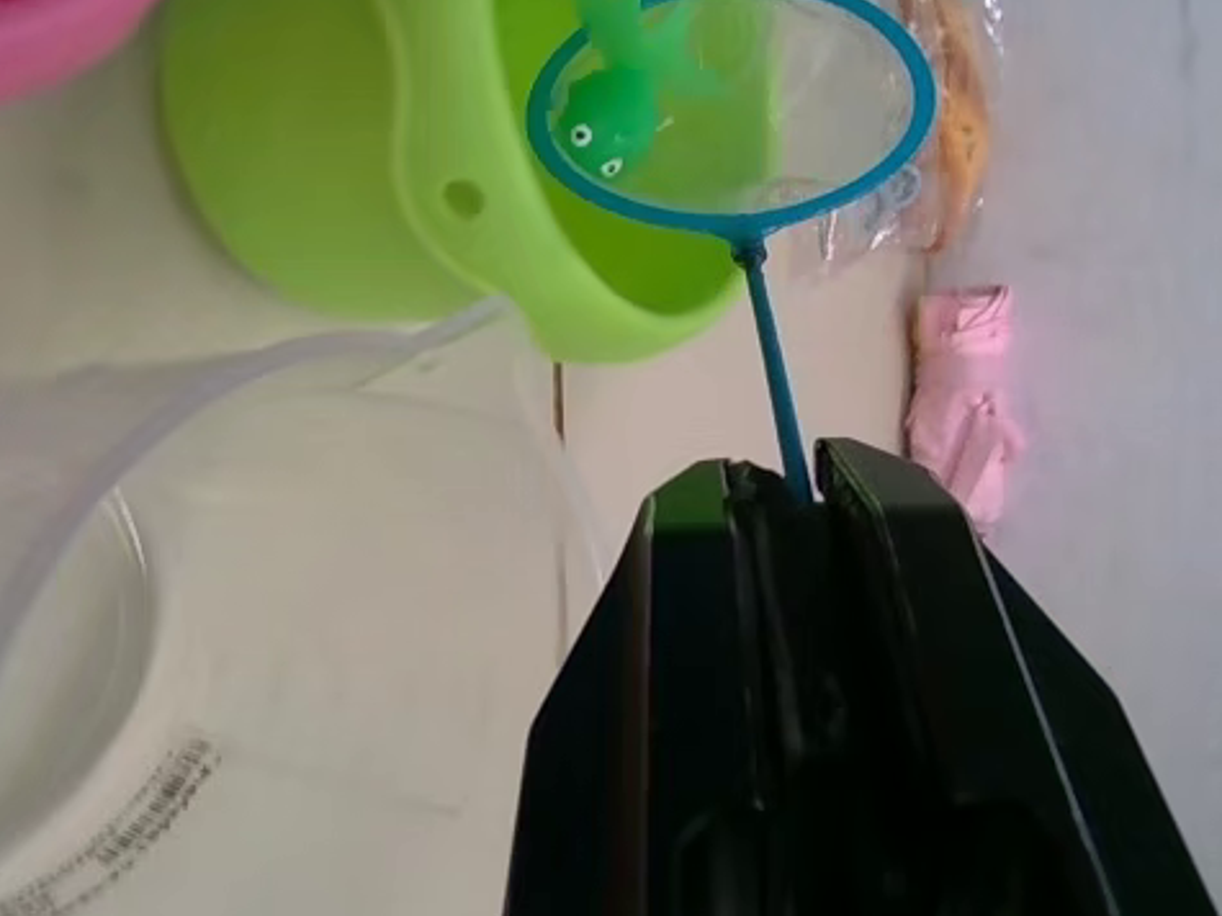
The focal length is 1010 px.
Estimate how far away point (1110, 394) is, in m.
0.639
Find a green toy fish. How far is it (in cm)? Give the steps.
Position in the image: (608, 117)
Edges: (591, 72), (698, 86)
Apparent size = sqrt((698 - 591)**2 + (86 - 72)**2) = 108 px
Real size ~ 2.0 cm
Distance = focal length * real size / apparent size = 1010 * 2.0 / 108 = 18.7 cm
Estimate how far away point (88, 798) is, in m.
0.191
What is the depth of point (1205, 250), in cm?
60.7
